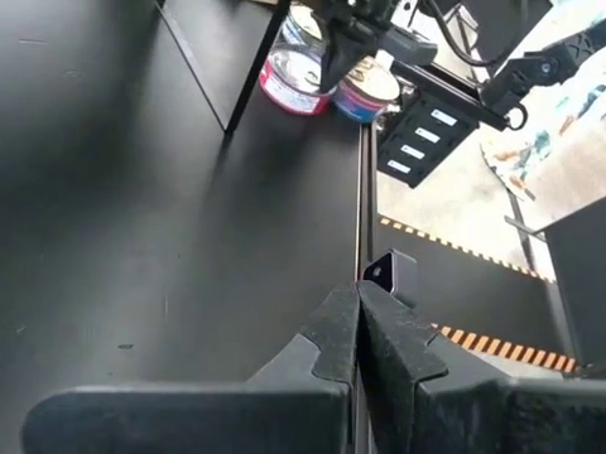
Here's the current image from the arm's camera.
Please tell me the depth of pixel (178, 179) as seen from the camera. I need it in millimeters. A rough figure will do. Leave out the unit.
348
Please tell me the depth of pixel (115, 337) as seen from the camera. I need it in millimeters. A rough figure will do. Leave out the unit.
260
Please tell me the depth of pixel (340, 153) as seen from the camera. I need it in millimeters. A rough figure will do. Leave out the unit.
464
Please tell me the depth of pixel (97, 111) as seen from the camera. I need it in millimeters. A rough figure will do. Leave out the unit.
351
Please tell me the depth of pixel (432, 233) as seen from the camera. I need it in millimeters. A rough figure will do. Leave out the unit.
1788
